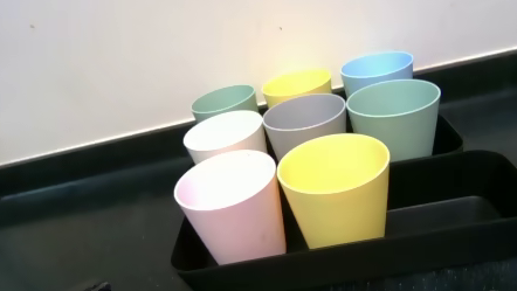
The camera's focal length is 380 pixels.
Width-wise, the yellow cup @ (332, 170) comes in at 2.6 inches.
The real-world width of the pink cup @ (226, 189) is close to 2.6 inches.
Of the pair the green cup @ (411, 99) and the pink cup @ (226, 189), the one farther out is the green cup.
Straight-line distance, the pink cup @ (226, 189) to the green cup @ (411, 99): 7.7 inches.
